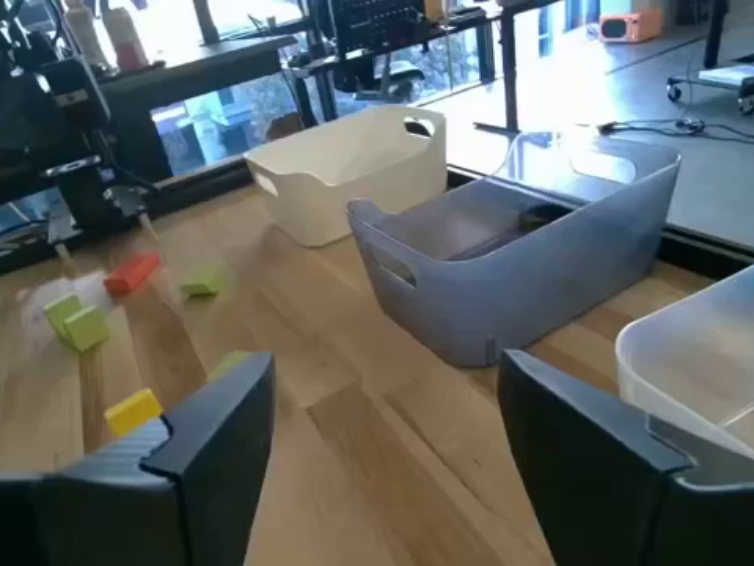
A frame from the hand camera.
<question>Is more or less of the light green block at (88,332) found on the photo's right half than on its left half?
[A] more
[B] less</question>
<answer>[B] less</answer>
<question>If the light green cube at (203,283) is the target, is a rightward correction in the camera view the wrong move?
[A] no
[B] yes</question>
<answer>[B] yes</answer>
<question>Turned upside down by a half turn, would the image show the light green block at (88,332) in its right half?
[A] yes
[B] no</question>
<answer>[A] yes</answer>
